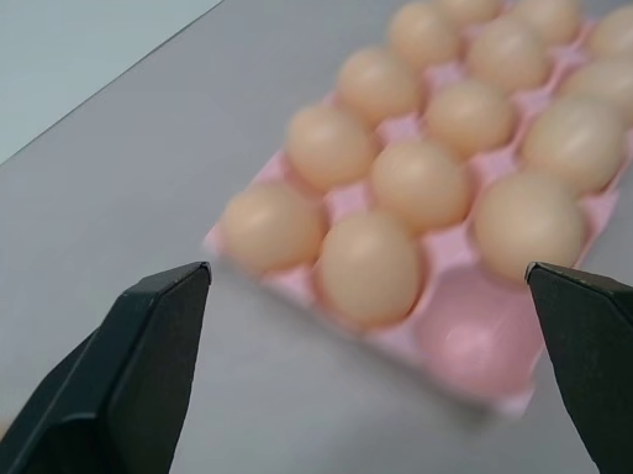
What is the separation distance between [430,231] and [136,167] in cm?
16.9

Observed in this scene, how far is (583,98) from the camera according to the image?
7.85 inches

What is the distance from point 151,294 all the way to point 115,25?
35.4cm

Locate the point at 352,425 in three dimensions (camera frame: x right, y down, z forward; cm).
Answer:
(1.3, 7.0, 17.7)

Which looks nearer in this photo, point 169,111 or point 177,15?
point 169,111

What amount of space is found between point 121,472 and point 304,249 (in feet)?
0.422

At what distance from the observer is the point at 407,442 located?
171mm

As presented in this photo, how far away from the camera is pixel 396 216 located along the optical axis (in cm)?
18.7

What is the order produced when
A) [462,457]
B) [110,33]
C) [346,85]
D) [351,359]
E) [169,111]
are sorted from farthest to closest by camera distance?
1. [110,33]
2. [169,111]
3. [346,85]
4. [351,359]
5. [462,457]

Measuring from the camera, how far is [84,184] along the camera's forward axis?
0.266m

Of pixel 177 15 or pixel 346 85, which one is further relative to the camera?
pixel 177 15

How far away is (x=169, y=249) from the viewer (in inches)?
9.16

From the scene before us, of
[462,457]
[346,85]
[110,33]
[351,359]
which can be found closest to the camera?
[462,457]

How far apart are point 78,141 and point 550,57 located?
0.263 meters

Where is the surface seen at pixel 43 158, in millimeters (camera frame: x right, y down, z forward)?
(-158, -45, 283)

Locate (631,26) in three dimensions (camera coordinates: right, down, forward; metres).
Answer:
(0.155, -0.104, 0.238)

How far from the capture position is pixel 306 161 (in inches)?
8.18

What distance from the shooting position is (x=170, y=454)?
0.078m

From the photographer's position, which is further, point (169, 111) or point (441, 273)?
point (169, 111)

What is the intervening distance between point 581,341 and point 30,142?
1.022ft

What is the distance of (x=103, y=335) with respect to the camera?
69 millimetres

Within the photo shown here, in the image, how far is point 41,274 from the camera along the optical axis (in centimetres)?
23.2

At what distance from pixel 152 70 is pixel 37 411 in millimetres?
304
